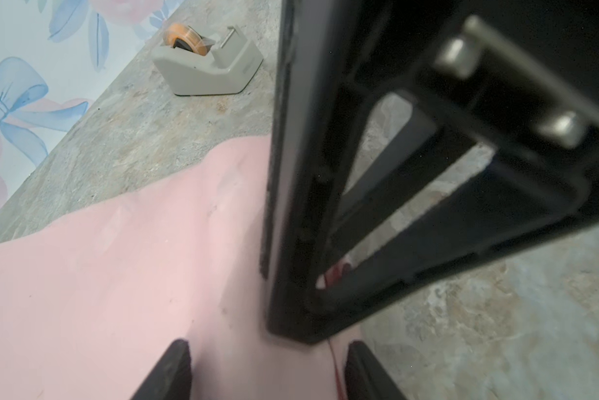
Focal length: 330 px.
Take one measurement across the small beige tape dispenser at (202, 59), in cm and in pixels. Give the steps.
Actual size ~ 12.1 cm
Endpoints: (152, 59), (262, 59)
Apparent size = 262 - 152 = 110 px
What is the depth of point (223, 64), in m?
0.316
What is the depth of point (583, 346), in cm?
11.9
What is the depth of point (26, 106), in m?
0.476
